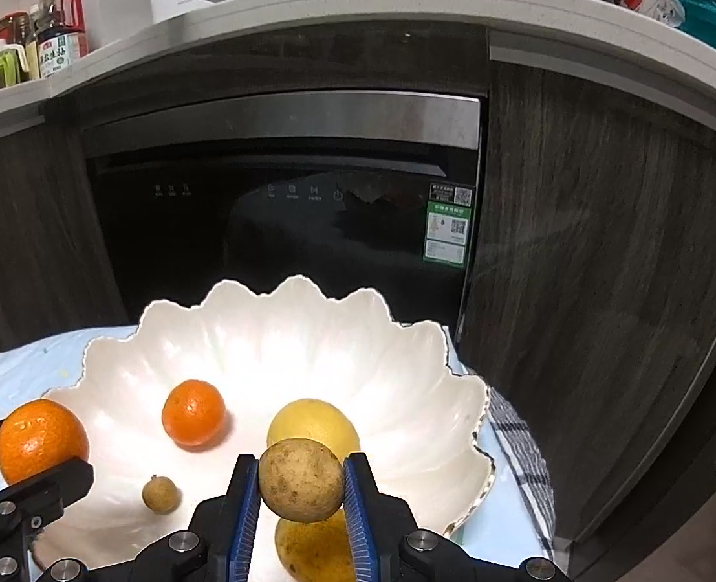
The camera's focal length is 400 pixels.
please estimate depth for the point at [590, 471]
Approximately 18.1 inches.
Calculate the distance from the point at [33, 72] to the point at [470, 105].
Estimated: 33.6 inches.
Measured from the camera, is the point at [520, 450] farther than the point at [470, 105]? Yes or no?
no
